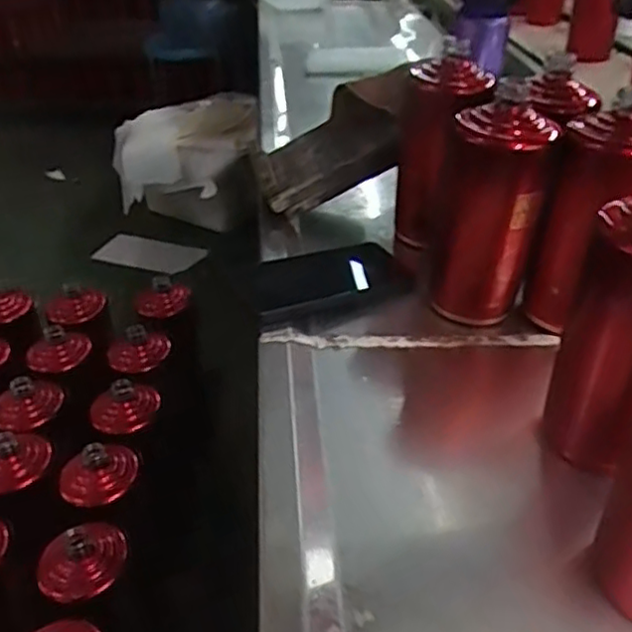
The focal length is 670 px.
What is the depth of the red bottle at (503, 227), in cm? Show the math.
Edge pixels: (514, 103), (456, 322)
Real size ~ 19.2 cm
Apparent size = sqrt((514 - 456)**2 + (322 - 103)**2) = 227 px
Depth = focal length * real size / apparent size = 670 * 19.2 / 227 = 56.7 cm
